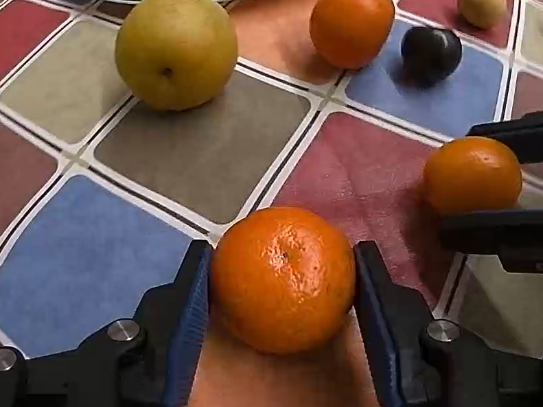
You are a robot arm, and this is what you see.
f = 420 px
Question: I want a half-size crop that excludes the yellow pear. Which half do I discard, left or right? Format: JSON
Answer: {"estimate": "left"}

Question: To close the gap between the yellow pear and the large orange at 283,278 by moving only the yellow pear, which way should the arm slide it in the image, left or right? Format: JSON
Answer: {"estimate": "right"}

Question: Under the convention that brightness falls off with distance from the lens in a depth image, which object shows up more dimly, the dark plum or the large orange at 283,278? Format: JSON
Answer: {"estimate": "the dark plum"}

Question: With x increasing rightward in the image, would sorting the list [the dark plum, the large orange at 283,278] by descending x leave it unchanged? Format: JSON
Answer: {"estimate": "yes"}

Question: If a level laser beam moves downward across the image from its top, which of the large orange at 283,278 or the dark plum does it cross first? Format: JSON
Answer: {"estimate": "the dark plum"}

